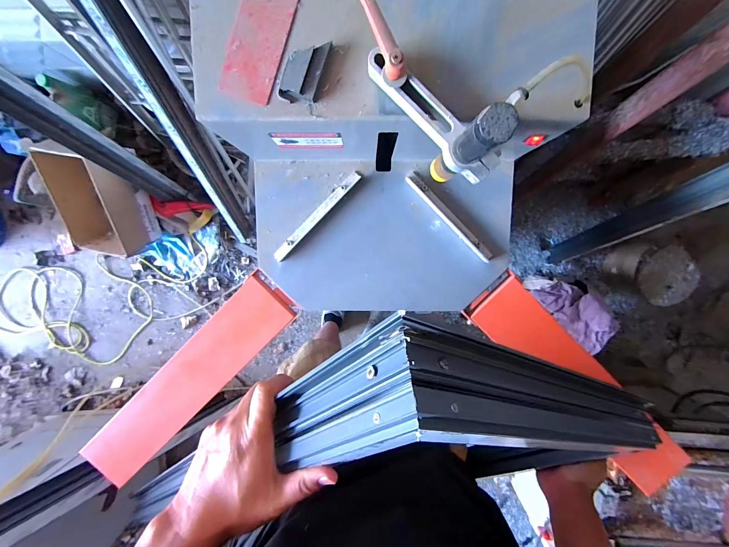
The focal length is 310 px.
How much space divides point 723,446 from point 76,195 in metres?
2.25

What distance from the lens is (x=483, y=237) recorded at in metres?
0.60

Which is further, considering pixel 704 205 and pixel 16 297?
pixel 16 297

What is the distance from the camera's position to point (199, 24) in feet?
1.27

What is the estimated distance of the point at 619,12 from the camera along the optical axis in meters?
0.55

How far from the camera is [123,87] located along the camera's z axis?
933mm

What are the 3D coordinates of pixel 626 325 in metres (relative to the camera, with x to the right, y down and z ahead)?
(1.224, 0.244, 1.443)

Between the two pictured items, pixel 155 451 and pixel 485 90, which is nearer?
pixel 485 90

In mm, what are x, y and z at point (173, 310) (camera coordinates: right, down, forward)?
(-881, 171, 1424)

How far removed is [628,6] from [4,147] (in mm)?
1911

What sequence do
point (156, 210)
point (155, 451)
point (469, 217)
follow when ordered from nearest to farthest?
point (469, 217) < point (155, 451) < point (156, 210)

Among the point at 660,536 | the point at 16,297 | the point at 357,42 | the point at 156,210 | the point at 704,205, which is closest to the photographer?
the point at 357,42

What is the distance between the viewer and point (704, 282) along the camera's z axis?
1.42 meters

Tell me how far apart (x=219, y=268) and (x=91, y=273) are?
576mm

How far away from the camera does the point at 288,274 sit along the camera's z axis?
2.041ft

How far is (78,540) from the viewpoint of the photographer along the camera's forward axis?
3.358 feet

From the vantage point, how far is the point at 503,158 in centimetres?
57.8

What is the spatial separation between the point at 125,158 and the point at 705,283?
240.7cm

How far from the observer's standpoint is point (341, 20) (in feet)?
1.26

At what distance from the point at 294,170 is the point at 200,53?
23.6 centimetres

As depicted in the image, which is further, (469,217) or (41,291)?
(41,291)

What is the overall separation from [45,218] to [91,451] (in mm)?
1256

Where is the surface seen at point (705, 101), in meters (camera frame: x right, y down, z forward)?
(0.914, -0.460, 0.829)
